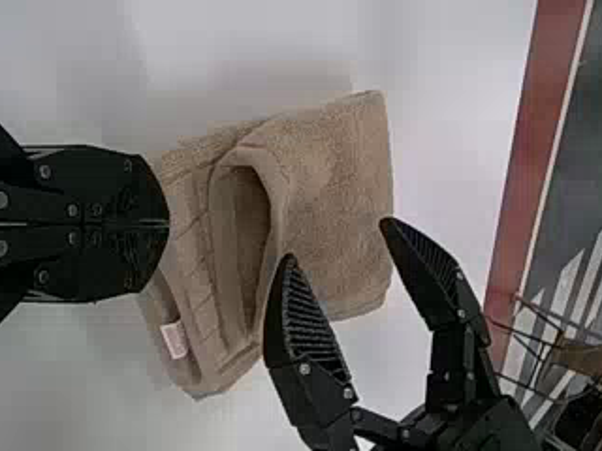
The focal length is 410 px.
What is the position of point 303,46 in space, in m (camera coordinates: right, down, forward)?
(0.002, -0.122, 0.275)

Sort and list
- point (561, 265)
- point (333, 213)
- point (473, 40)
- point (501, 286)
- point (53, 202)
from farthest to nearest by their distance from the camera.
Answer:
point (561, 265) → point (501, 286) → point (473, 40) → point (333, 213) → point (53, 202)

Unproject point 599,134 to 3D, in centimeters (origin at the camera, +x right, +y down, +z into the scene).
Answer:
(248.8, -76.2, 333.6)

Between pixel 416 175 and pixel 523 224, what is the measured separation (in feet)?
9.84

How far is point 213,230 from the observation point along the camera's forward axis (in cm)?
25.1

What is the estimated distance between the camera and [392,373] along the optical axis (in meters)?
0.54

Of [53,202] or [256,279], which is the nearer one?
[53,202]

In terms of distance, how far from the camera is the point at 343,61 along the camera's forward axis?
301 millimetres

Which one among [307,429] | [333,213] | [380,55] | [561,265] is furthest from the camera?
[561,265]

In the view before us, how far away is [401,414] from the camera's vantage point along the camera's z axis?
0.61 meters

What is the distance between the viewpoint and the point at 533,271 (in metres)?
3.45

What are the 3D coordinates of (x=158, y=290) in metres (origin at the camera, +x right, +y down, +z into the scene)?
(-0.087, 0.040, 0.251)

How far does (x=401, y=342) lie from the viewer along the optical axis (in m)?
0.52

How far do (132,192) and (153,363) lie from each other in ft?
0.56

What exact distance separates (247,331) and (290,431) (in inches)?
7.80

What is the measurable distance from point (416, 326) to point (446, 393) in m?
0.31

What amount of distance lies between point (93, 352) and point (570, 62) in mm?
3186

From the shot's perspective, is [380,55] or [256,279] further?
[380,55]

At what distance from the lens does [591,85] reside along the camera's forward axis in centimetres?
287.2

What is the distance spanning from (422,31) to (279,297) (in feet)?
0.89

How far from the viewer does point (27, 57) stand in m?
0.18

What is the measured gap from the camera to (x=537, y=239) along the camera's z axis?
127.56 inches
